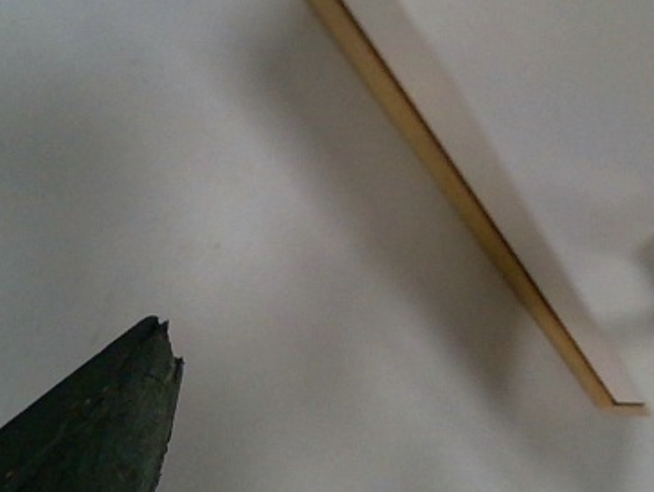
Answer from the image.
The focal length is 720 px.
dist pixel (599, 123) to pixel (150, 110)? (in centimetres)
14.0
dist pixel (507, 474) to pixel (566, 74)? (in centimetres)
25.5
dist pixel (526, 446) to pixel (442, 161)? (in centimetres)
14.3
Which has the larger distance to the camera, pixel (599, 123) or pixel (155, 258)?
pixel (155, 258)
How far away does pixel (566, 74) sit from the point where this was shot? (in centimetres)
10.8
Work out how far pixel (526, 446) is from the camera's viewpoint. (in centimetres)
33.9
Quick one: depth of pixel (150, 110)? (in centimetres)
21.3
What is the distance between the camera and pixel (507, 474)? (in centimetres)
32.2
